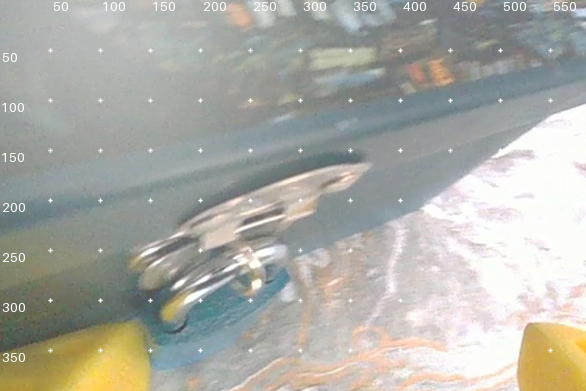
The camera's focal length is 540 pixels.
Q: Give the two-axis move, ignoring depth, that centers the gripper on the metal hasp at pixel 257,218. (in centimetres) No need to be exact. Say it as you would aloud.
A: Left one centimetre and up three centimetres.
